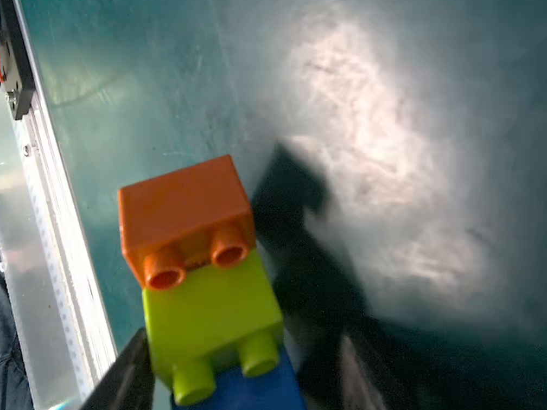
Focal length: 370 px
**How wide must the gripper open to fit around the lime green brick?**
Approximately 1.2 in.

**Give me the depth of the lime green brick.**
Its depth is about 3.3 in.

